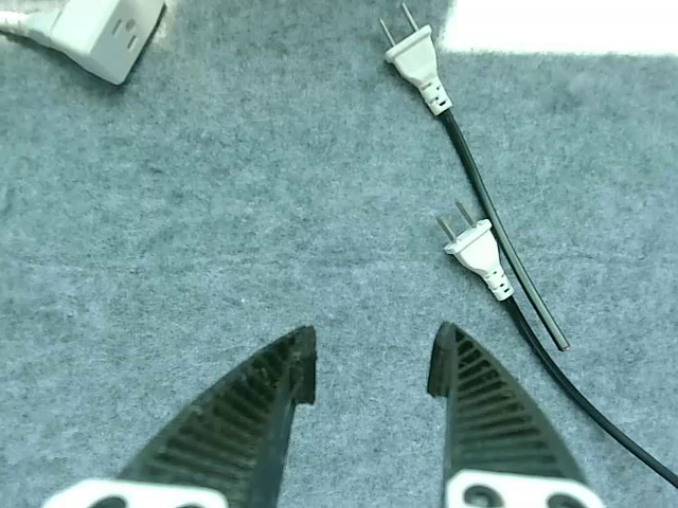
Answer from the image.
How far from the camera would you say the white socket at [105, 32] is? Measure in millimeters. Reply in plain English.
The white socket at [105, 32] has a depth from the camera of 201 millimeters.
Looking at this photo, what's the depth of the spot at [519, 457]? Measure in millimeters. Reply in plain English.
The z-distance from the camera to the spot at [519, 457] is 85 millimeters.
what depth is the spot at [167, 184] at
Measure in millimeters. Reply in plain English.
From where the picture was taken, the spot at [167, 184] is about 229 millimeters away.
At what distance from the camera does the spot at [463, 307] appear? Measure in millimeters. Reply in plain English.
The estimated depth of the spot at [463, 307] from the camera is 241 millimeters.
